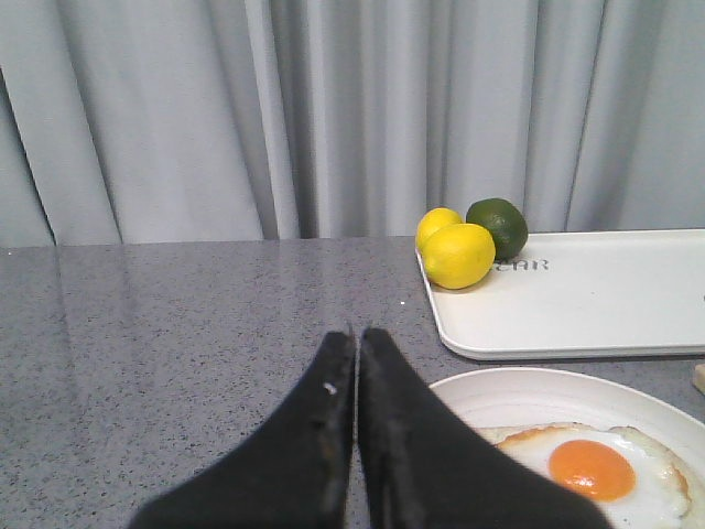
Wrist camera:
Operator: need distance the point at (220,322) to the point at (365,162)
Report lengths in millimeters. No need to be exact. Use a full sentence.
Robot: The segment joining the point at (220,322) and the point at (365,162) has a length of 331 millimeters.
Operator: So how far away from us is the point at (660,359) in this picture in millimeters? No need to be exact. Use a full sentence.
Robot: The point at (660,359) lies at roughly 423 millimeters from the camera.
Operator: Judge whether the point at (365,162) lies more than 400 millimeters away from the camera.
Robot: yes
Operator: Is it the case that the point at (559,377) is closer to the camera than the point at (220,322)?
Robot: yes
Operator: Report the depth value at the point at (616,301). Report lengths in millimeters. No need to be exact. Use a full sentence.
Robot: As far as I can tell, the point at (616,301) is 515 millimeters from the camera.
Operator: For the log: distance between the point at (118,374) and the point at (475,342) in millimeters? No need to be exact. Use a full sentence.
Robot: Taking depth into account, the point at (118,374) and the point at (475,342) are 295 millimeters apart.
